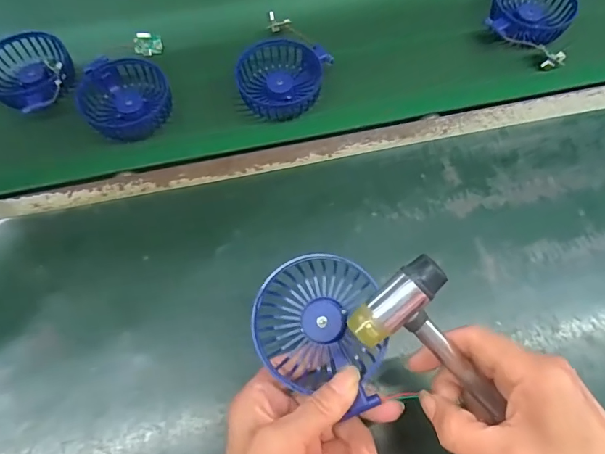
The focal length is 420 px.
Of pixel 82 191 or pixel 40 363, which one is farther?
pixel 82 191

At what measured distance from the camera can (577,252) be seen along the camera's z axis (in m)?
0.376

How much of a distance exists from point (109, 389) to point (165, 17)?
0.719 metres

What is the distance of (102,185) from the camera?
411 mm

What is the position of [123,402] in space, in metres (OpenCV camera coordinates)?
(-0.140, 0.137, 0.331)

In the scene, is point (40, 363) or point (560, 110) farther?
point (560, 110)

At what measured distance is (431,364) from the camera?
263 millimetres

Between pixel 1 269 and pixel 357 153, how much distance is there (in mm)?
340

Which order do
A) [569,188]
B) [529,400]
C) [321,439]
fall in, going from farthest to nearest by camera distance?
[569,188]
[321,439]
[529,400]

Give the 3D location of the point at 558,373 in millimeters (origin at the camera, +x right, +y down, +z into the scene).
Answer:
(126, 72, 208)

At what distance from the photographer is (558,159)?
0.412m

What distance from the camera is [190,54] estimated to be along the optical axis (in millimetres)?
889

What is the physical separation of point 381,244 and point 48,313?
29.3 cm

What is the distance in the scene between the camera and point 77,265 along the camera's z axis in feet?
1.222

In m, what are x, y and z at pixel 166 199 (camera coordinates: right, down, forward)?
(-0.126, -0.026, 0.393)

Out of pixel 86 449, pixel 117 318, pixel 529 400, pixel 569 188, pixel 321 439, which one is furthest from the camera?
pixel 569 188

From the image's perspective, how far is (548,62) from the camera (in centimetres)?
46.1

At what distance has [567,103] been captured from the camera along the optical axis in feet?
1.446

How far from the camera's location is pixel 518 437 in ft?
0.691

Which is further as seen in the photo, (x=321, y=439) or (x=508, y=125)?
(x=508, y=125)

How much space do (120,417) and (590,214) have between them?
44.0cm

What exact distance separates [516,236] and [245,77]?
30.8 cm

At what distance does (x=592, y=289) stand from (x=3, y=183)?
839 mm
